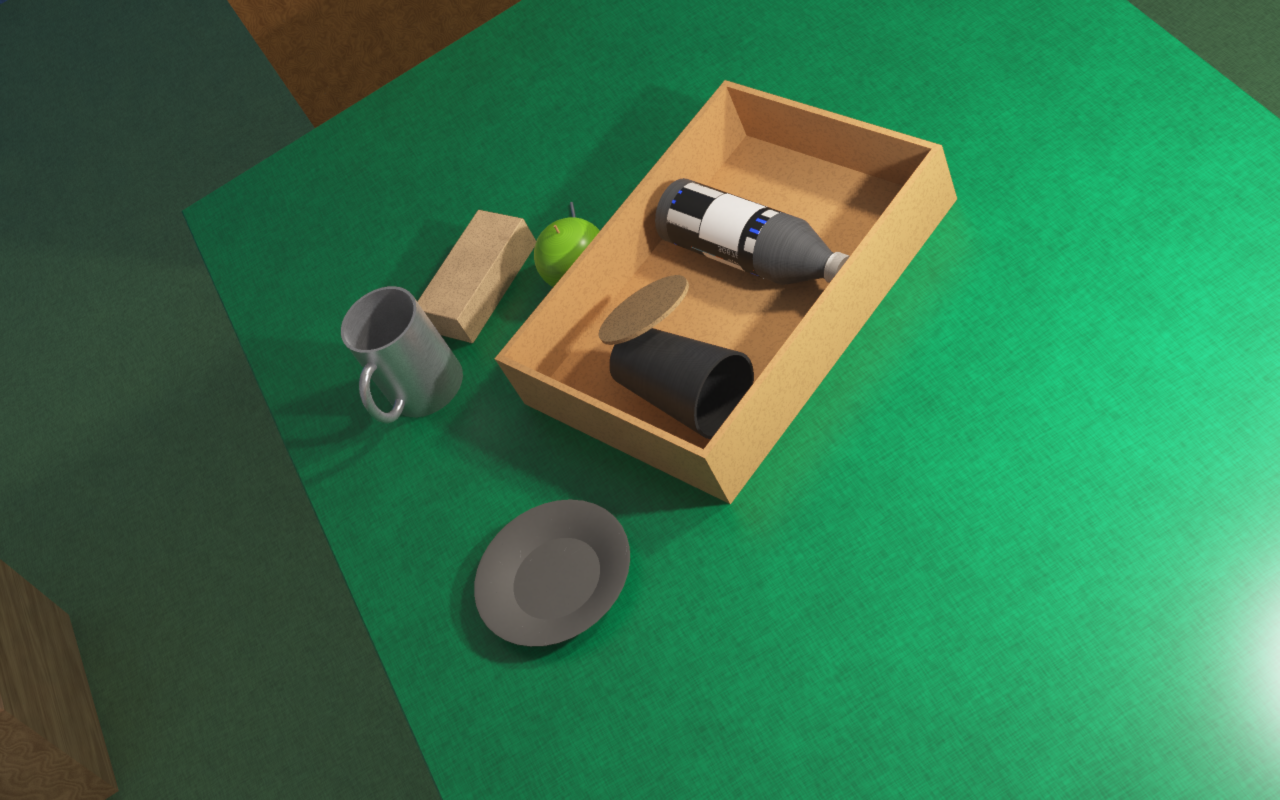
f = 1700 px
Prompt: Please give distance of the box at pixel (476,274) from the coaster at pixel (643,309). I need it in feet. Reply in plain English.
Response: Measured point to point, the box at pixel (476,274) and the coaster at pixel (643,309) are 0.8ft apart.

Prompt: Along the viewing direction, how far away is the box at pixel (476,274) in feet? Reply in plain English.
Response: The camera is separated from the box at pixel (476,274) by 5.7ft.

Prompt: Determine whether the bottle at pixel (744,234) is located at a distance greater than 9ft from the camera.
Response: No.

Prompt: In this picture, how far from the camera is the plate at pixel (552,572) in feet? Reply in plain English.
Response: In this image, the depth of the plate at pixel (552,572) is roughly 5.0ft.

Prompt: what is distance of pixel (664,163) to the camera
I need it in feet. Reply in plain English.
Response: The depth of pixel (664,163) is 5.5ft.

Prompt: hey which is further back, pixel (689,242) or pixel (252,234)
Reply in plain English.
Response: Comparing pixel (689,242) with pixel (252,234), the object at greater depth is pixel (252,234).

